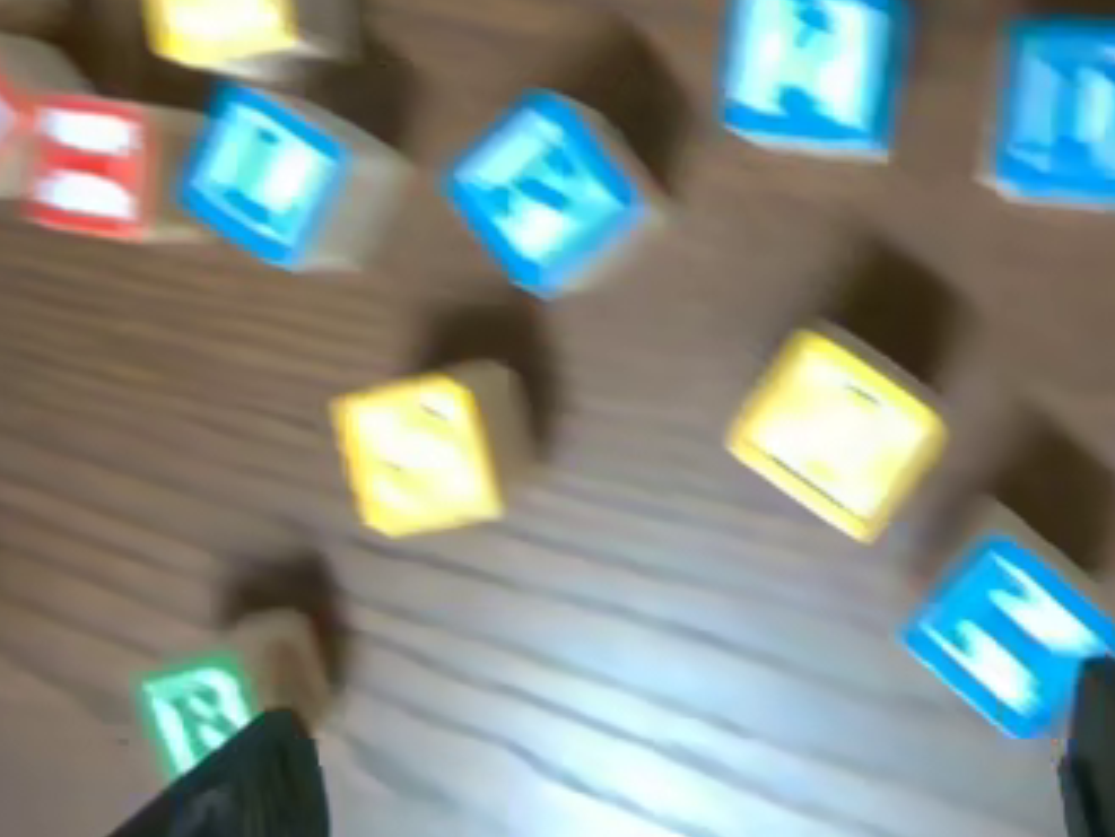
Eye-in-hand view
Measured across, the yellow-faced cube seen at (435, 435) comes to four centimetres.
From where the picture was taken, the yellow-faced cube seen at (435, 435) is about twenty-three centimetres away.
